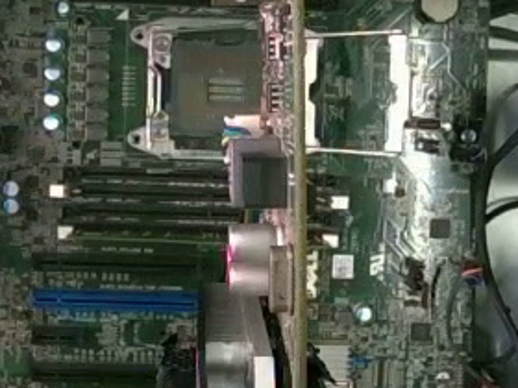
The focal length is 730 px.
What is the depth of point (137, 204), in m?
0.39
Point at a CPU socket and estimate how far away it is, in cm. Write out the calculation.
Pixel: (202, 60)
Endpoints: (193, 157), (198, 18)
Span in pixels = sqrt((198 - 193)^2 + (157 - 18)^2) = 139 px
Real span: about 7.4 cm
Depth = focal length * real span / span in pixels = 730 * 7.4 / 139 = 38.9 cm
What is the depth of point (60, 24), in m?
0.39
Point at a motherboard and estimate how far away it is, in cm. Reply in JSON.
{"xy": [95, 100], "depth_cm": 39.0}
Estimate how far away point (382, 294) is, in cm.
40.0
